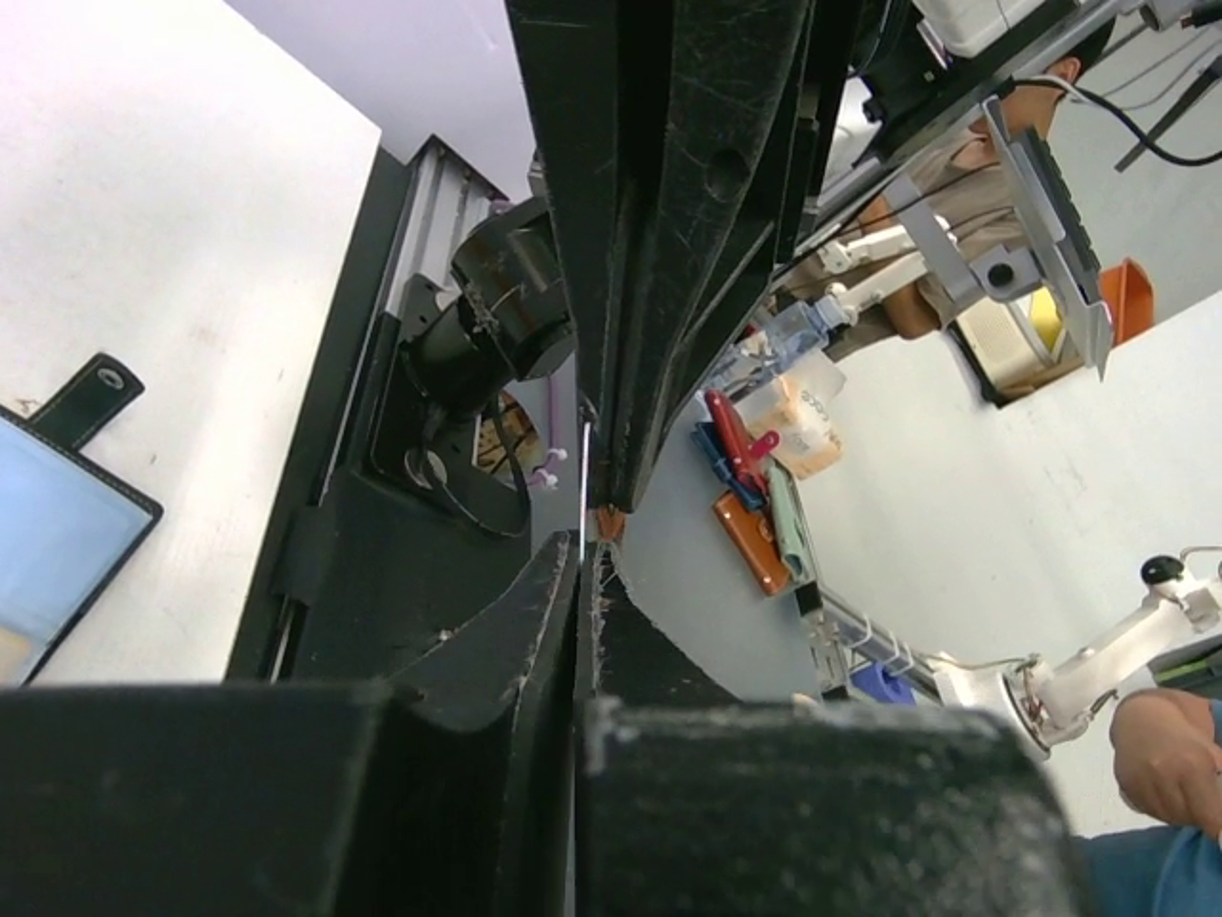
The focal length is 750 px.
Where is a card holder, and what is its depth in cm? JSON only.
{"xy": [749, 526], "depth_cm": 75.0}
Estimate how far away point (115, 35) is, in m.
0.454
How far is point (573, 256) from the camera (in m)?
0.159
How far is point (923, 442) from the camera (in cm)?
252.8
